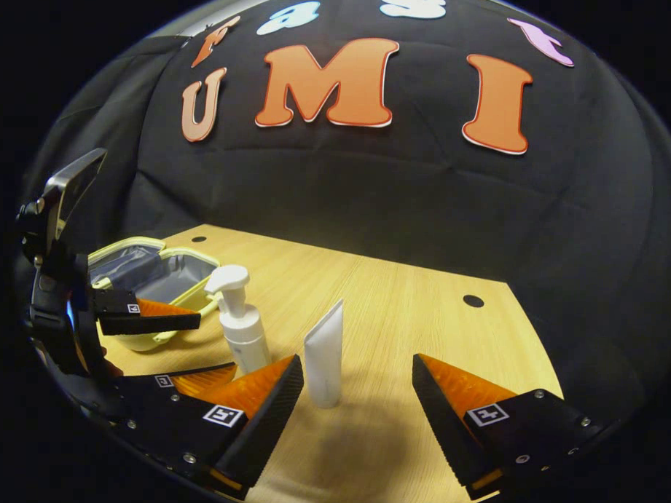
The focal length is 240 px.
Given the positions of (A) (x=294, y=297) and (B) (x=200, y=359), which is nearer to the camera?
(B) (x=200, y=359)

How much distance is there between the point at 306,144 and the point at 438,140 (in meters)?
0.297

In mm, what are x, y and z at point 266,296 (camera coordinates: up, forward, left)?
(-99, 440, 137)

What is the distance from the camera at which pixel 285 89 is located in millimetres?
434

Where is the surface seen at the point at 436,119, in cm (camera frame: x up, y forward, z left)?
(31.1, 37.6, -19.7)

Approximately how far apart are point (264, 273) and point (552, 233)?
706mm

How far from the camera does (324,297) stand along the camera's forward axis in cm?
44.8

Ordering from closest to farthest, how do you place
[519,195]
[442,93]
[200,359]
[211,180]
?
[200,359]
[442,93]
[519,195]
[211,180]

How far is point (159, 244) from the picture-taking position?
1.524ft

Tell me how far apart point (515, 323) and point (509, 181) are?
345 millimetres

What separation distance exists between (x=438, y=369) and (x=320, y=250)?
1.802 feet

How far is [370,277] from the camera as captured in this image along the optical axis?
1.713 feet

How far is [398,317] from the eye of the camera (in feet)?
1.291

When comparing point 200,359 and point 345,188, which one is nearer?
point 200,359

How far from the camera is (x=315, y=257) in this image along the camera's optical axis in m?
0.607

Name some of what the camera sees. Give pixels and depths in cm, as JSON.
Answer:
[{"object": "open suitcase", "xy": [156, 279], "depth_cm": 40.7}, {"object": "tube", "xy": [325, 359], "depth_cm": 18.2}, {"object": "pump bottle", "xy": [241, 322], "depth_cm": 18.5}]

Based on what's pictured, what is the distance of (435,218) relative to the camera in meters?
0.495

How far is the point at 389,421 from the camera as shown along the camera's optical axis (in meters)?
0.200
